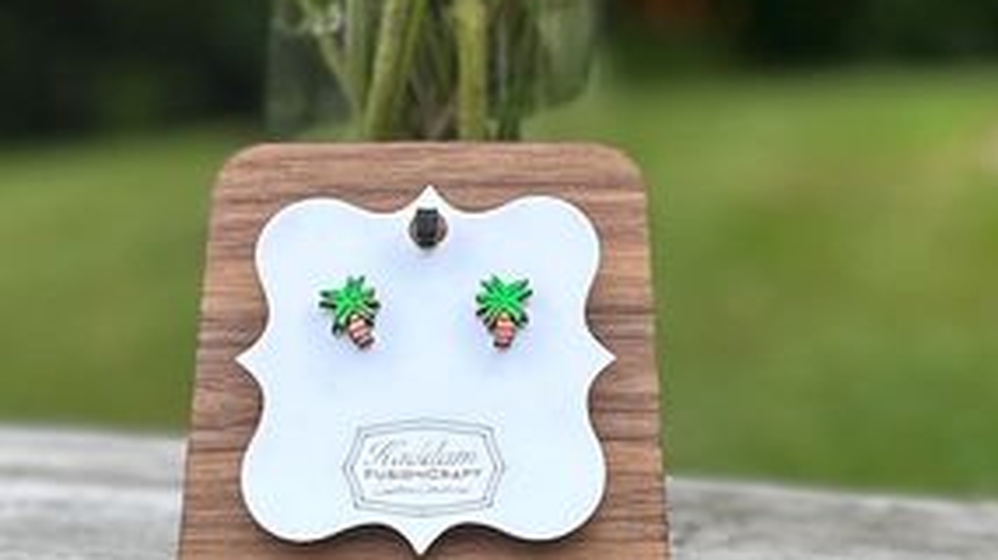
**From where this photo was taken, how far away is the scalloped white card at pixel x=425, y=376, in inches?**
31.0 in.

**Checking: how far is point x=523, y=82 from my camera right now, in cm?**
87.5 cm.

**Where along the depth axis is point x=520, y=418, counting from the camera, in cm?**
78.7 cm.

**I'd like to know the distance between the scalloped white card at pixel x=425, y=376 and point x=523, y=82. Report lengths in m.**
0.107 m.

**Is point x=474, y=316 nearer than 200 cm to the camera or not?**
Yep.

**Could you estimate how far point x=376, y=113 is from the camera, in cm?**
85.8 cm.

